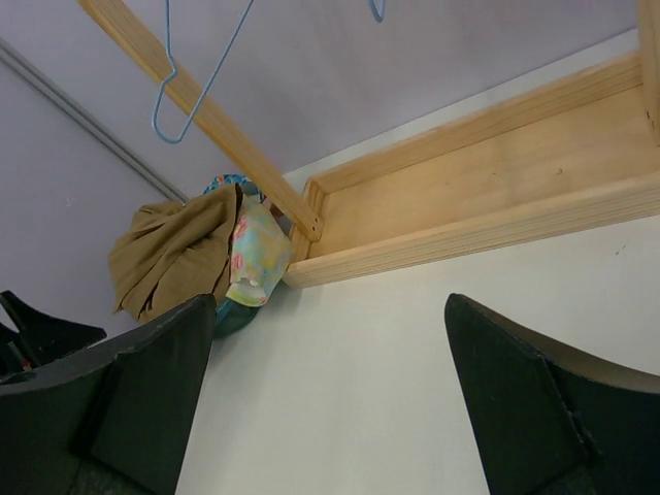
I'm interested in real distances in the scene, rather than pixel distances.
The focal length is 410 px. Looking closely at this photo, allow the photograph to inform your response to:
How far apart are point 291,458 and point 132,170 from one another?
0.850 m

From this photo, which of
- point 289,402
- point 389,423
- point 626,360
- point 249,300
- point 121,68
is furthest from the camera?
point 121,68

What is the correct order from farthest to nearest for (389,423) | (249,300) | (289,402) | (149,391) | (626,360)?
(249,300), (289,402), (389,423), (626,360), (149,391)

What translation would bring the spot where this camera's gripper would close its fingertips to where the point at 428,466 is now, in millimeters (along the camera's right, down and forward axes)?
(98, 201, 261)

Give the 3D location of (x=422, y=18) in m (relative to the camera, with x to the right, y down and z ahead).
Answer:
(0.145, -0.384, 0.658)

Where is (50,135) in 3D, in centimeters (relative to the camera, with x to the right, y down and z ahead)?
(-63.3, -25.9, 88.9)

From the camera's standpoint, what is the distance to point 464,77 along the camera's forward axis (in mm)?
727

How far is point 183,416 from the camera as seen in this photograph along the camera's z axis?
0.118m

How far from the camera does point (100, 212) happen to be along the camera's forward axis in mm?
947

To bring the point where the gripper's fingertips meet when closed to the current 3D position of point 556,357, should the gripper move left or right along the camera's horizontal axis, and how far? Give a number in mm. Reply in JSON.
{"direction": "right", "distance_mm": 50}

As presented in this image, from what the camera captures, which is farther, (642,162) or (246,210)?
(246,210)

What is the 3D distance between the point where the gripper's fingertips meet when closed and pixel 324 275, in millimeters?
502

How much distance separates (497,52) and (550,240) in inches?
15.11

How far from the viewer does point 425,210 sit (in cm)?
62.9

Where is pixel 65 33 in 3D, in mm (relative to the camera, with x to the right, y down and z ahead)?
(-531, -432, 789)

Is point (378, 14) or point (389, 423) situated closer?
point (389, 423)

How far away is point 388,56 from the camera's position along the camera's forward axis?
0.717m

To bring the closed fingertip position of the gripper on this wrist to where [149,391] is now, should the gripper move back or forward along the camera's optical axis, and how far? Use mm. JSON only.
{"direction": "back", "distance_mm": 52}

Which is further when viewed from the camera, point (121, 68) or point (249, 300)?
point (121, 68)

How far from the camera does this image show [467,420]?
1.363 feet

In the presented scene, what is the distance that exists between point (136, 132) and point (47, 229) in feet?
0.990

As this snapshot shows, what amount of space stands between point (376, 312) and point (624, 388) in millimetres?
508

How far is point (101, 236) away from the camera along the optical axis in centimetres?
93.8

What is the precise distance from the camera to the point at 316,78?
776 mm

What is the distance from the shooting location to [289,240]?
68.4cm

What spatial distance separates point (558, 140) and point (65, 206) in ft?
3.172

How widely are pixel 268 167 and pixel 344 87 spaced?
250 mm
